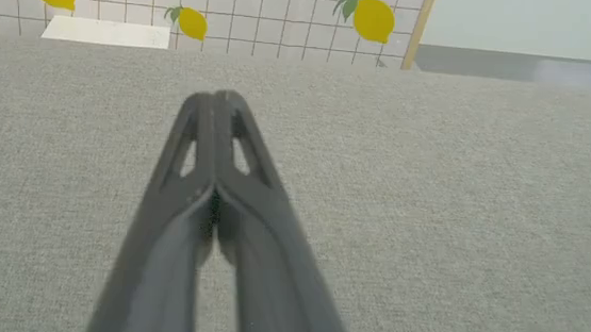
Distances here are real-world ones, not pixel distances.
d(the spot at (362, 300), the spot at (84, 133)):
19.0 cm.
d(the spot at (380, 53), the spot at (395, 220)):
73.4 cm.
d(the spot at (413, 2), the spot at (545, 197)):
67.7 cm.
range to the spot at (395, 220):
32.1 cm.
